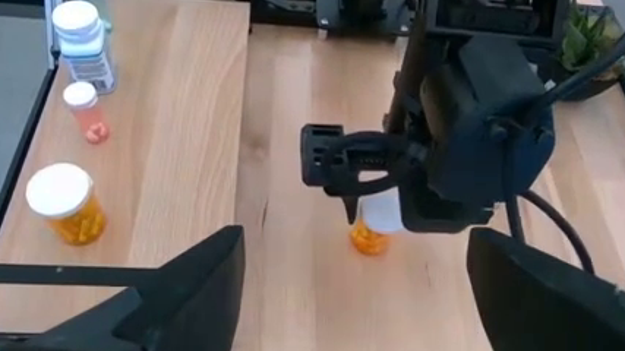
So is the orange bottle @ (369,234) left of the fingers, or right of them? Right.
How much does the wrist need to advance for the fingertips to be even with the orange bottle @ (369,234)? 30.9 cm.
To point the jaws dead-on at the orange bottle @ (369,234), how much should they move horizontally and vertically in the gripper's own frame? Right 4.5 cm; down 16.4 cm.
